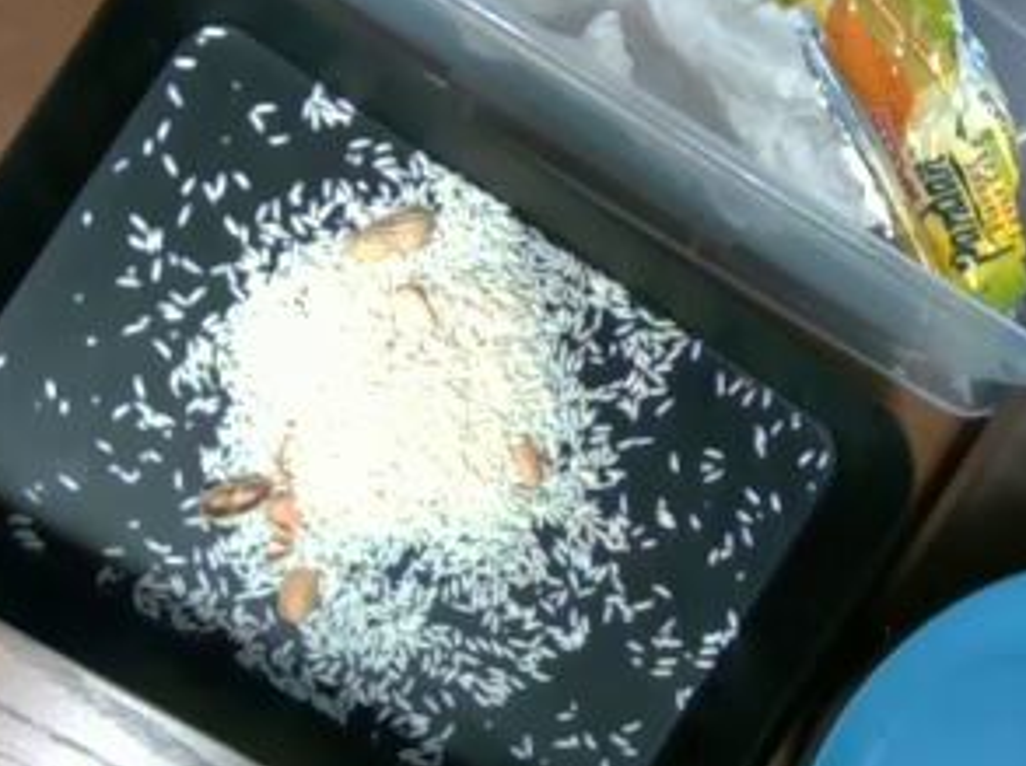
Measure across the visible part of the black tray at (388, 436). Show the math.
Actual size ≈ 21.0 cm
Endpoints: (213, 731), (557, 154)
Apparent size = √((557 − 213)² + (731 − 154)²) = 672 px
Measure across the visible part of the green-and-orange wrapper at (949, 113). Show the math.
Actual size ≈ 4.7 cm
Endpoints: (859, 146), (1001, 95)
Apparent size = √((1001 − 859)² + (146 − 95)²) = 151 px
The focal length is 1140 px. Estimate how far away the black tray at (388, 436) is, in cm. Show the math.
Distance from the camera = focal length × actual size ÷ apparent size = 1140 × 21.0 ÷ 672 = 35.6 cm
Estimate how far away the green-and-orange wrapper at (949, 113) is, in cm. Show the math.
Distance from the camera = focal length × actual size ÷ apparent size = 1140 × 4.7 ÷ 151 = 35.5 cm
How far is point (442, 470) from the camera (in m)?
0.36
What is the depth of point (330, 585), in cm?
35.9
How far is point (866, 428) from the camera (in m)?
0.39
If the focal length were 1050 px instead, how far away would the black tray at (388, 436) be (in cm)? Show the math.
Distance from the camera = focal length × actual size ÷ apparent size = 1050 × 21.0 ÷ 672 = 32.8 cm
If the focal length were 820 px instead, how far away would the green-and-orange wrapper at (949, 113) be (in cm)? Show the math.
Distance from the camera = focal length × actual size ÷ apparent size = 820 × 4.7 ÷ 151 = 25.5 cm
